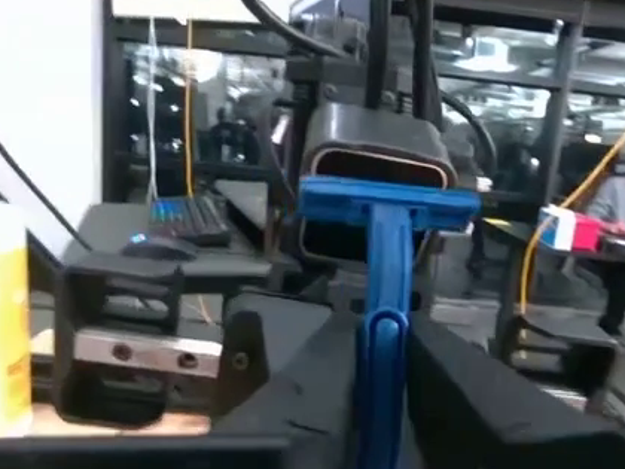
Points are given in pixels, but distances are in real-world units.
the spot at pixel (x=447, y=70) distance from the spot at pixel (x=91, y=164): 244 centimeters
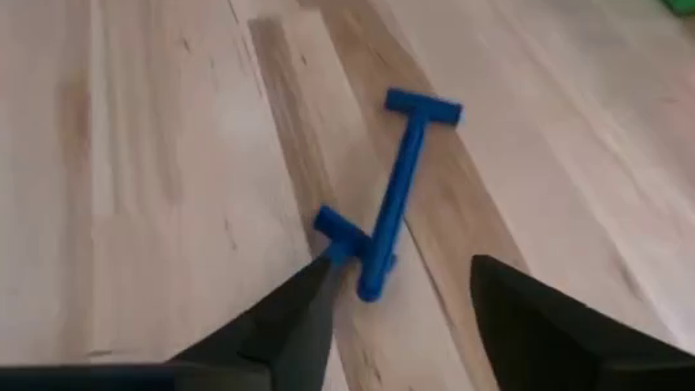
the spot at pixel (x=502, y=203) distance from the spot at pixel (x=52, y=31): 26 centimeters
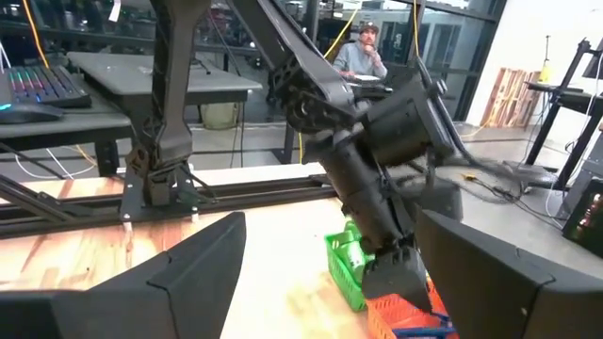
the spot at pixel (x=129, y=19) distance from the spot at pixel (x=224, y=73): 233 centimeters
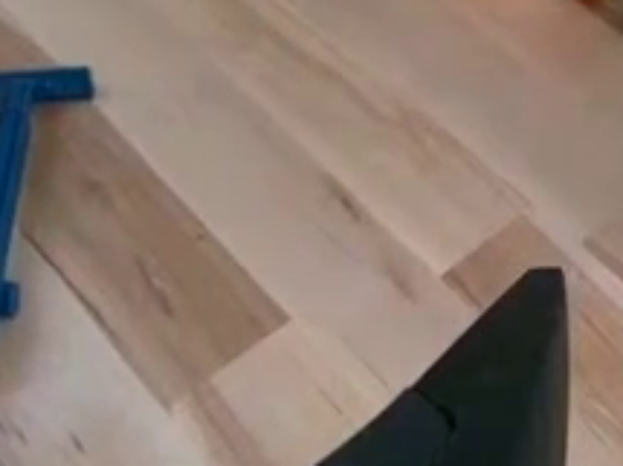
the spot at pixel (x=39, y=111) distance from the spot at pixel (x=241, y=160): 8 centimeters
